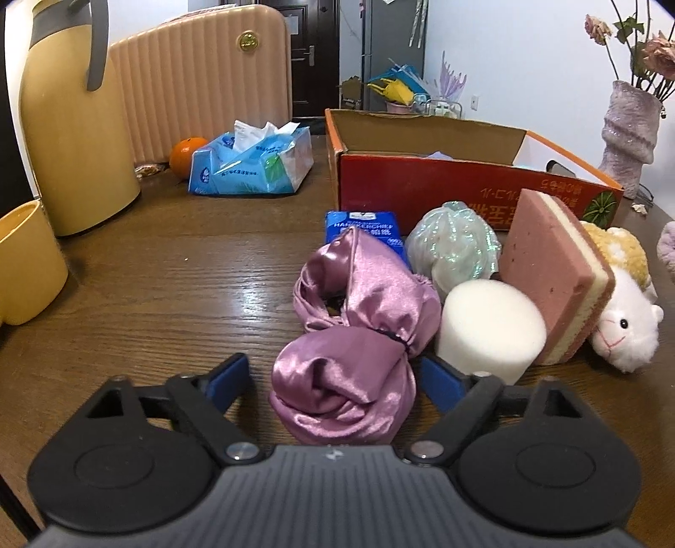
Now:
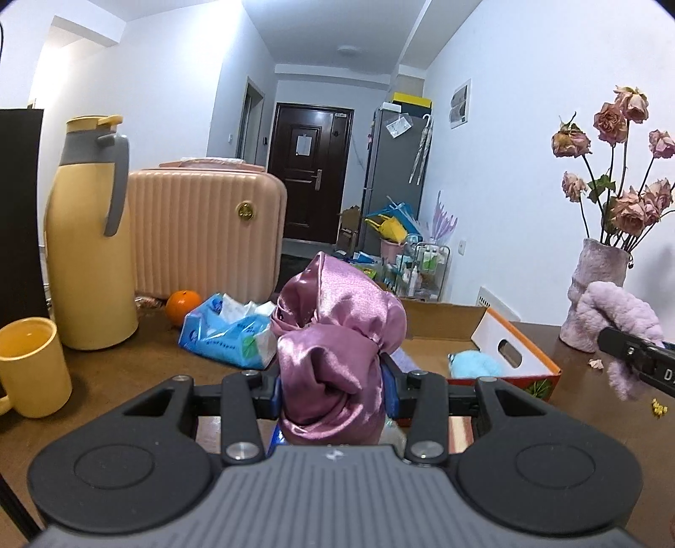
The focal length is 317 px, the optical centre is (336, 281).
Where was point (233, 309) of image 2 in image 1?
[248, 134]
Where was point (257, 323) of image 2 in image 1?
[279, 143]
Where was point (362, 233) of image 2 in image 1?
[365, 100]
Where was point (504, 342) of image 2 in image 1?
[553, 162]
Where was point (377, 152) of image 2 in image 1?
[372, 18]
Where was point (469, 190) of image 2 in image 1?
[476, 47]
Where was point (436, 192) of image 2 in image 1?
[439, 53]
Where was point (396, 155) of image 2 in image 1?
[392, 20]
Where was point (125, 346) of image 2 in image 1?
[127, 211]
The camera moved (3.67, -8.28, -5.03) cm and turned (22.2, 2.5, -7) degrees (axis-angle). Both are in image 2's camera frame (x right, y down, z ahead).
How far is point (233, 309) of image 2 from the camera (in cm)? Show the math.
Same point in image 1: (248, 134)
Lens distortion: too large to triangulate
Depth ≈ 40.8 cm
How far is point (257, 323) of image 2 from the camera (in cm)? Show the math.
Same point in image 1: (279, 143)
Lens distortion: too large to triangulate
Depth ≈ 40.0 cm
